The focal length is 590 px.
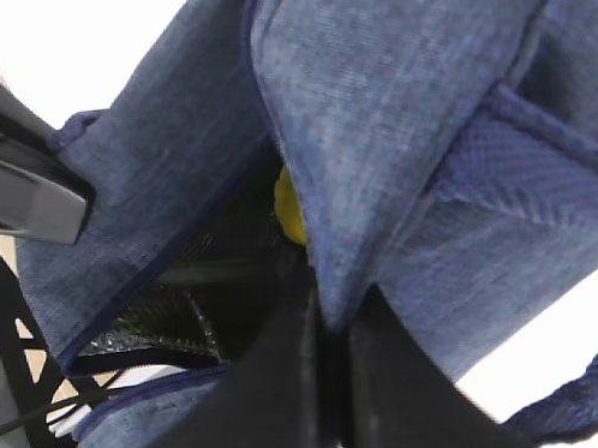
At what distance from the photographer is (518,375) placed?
0.30m

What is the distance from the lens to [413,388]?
77mm

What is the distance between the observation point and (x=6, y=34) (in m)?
0.53

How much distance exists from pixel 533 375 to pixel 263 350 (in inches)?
9.75

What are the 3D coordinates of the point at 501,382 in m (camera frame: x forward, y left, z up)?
(0.304, -0.104, -0.081)

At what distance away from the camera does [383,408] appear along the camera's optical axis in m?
0.07

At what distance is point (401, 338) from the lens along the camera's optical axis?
90 millimetres

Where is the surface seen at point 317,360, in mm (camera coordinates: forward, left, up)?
(91, -3, -21)

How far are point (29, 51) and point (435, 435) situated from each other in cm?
53.6

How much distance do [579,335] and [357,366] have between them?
0.785 feet

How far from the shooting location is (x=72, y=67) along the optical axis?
48.3 centimetres

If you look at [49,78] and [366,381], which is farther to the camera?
[49,78]

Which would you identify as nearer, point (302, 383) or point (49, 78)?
point (302, 383)

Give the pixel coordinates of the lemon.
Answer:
(287, 208)

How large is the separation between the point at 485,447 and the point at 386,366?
0.068 ft

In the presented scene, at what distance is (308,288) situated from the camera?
0.347ft

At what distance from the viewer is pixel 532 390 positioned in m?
0.30
